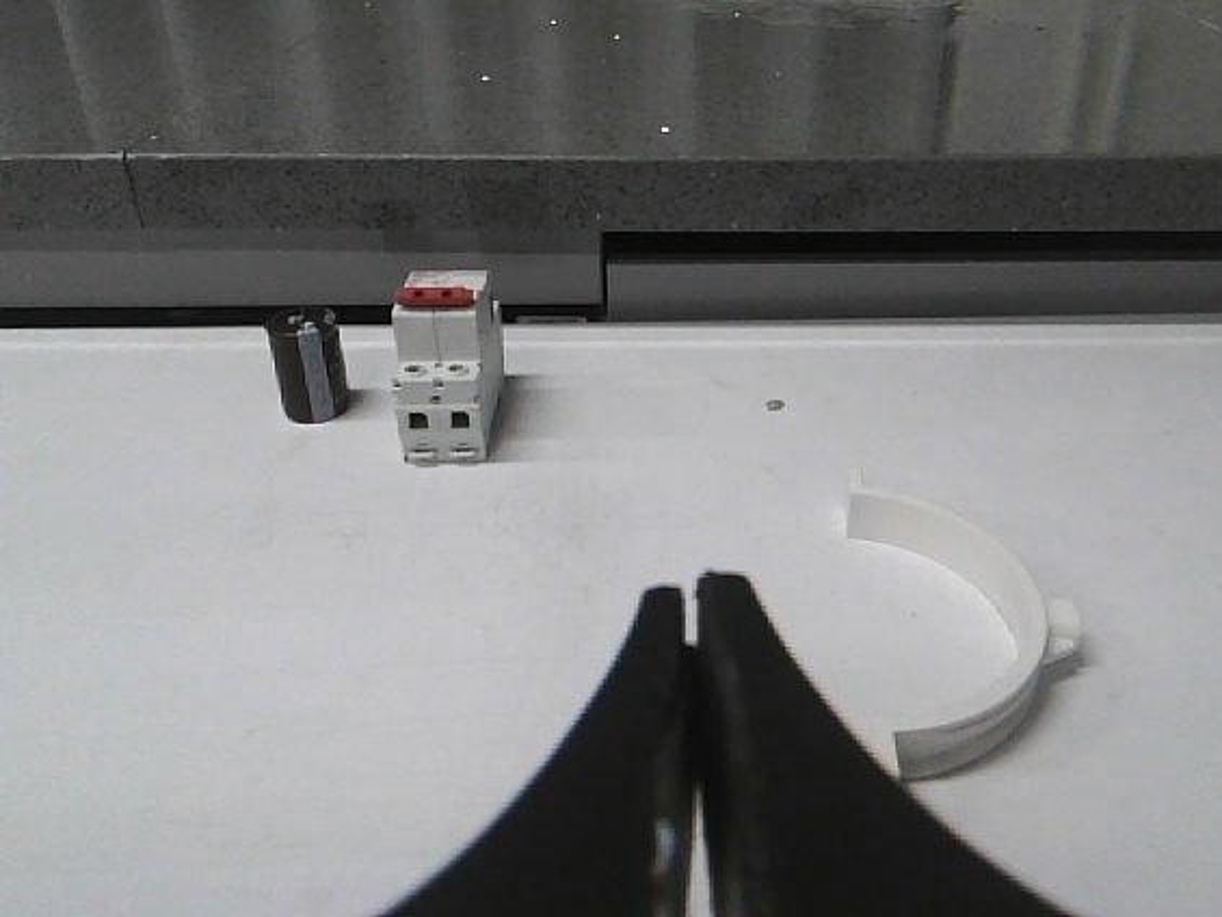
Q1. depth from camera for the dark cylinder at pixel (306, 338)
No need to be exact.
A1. 0.48 m.

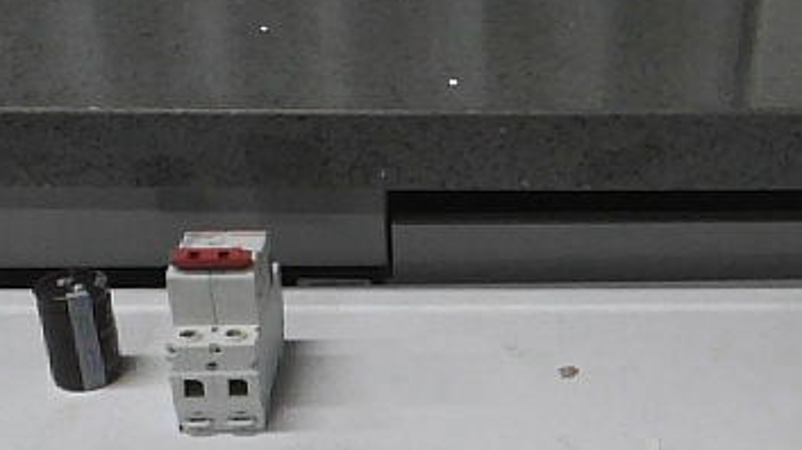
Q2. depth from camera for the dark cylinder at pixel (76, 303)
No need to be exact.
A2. 0.48 m.

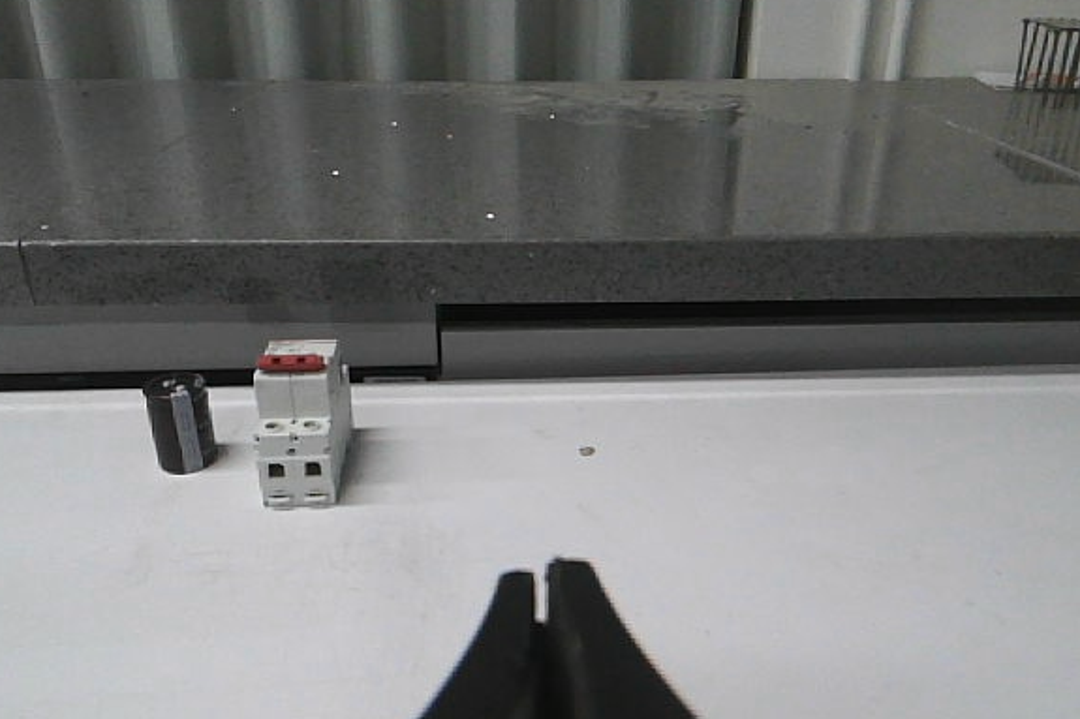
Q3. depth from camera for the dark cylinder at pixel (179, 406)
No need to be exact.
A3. 0.47 m.

